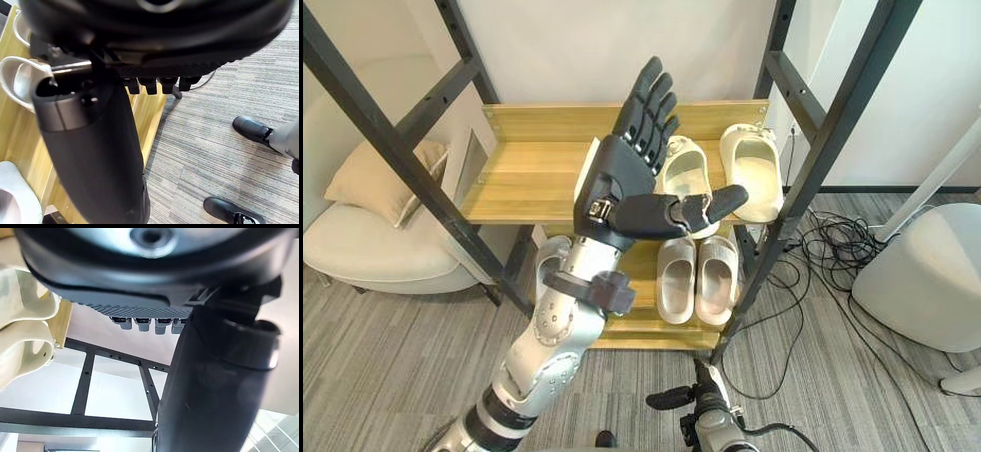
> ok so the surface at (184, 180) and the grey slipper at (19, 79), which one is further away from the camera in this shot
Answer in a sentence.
Between the surface at (184, 180) and the grey slipper at (19, 79), the greater distance from the camera belongs to the surface at (184, 180).
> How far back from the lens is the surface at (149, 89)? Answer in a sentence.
The camera depth at the surface at (149, 89) is 0.112 m.
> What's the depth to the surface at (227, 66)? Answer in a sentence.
The surface at (227, 66) is at a depth of 0.569 m.
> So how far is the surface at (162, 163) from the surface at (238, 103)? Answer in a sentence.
The surface at (238, 103) lies at a distance from the surface at (162, 163) of about 0.389 m.
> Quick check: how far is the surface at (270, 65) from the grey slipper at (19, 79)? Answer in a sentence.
The real-world distance between the surface at (270, 65) and the grey slipper at (19, 79) is approximately 0.720 m.
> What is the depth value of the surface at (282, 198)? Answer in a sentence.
From the lens, the surface at (282, 198) is about 0.430 m away.
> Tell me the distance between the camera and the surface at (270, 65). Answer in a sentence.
The camera is separated from the surface at (270, 65) by 0.504 m.
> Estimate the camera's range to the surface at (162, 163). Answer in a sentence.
The distance between the camera and the surface at (162, 163) comes out to 0.621 m.
